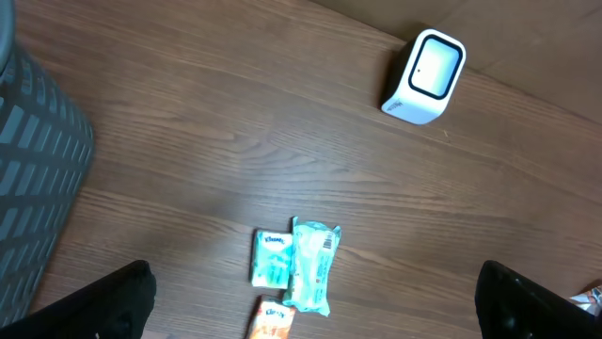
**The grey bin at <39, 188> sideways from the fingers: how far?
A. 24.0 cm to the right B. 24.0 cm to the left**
B

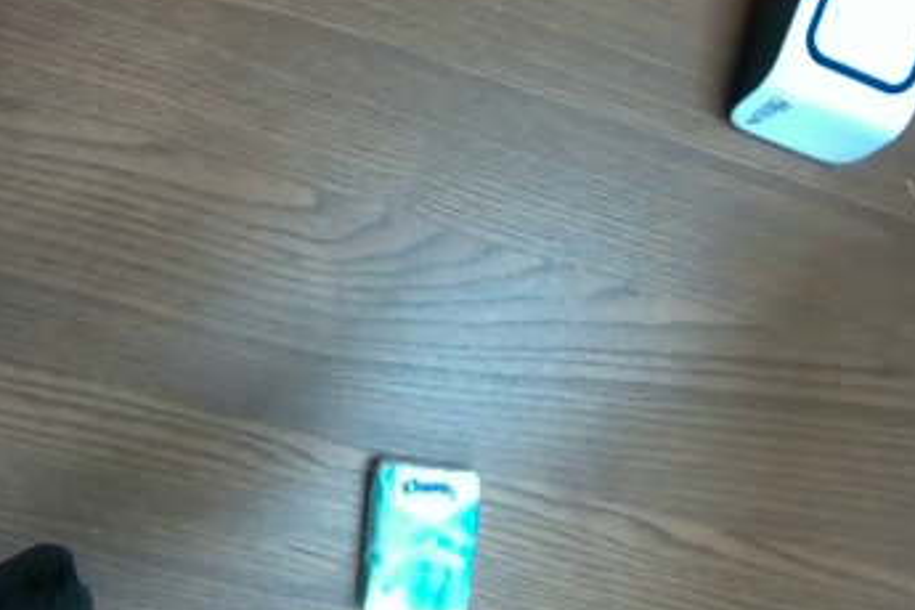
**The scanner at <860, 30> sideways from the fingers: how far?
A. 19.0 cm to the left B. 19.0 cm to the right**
B

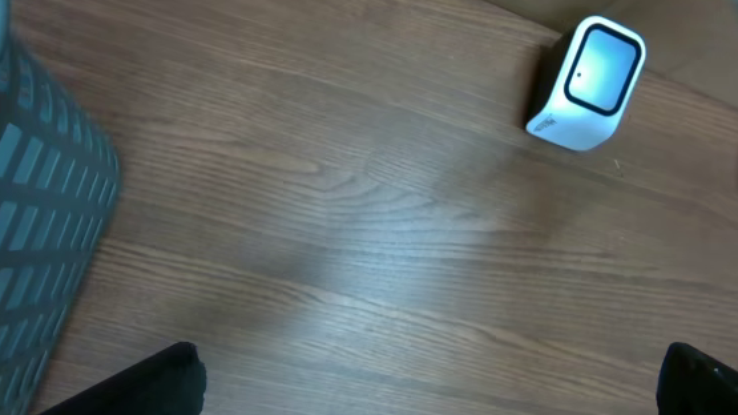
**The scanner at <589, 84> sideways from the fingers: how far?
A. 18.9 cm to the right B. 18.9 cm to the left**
A

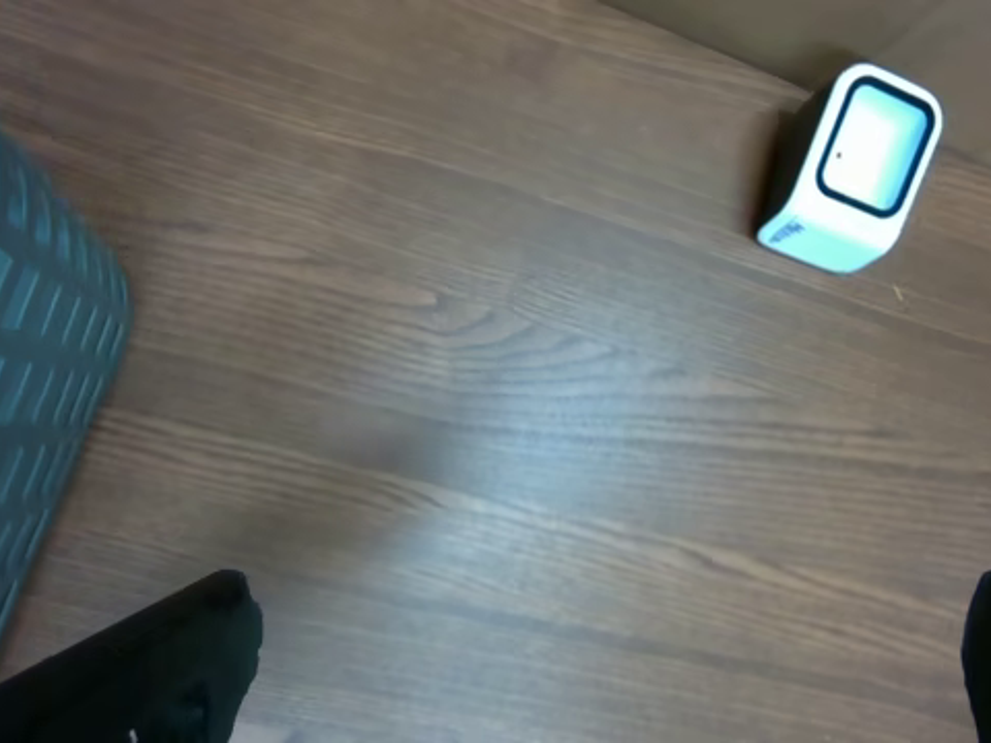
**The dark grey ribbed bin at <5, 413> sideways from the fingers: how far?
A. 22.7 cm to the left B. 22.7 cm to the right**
A

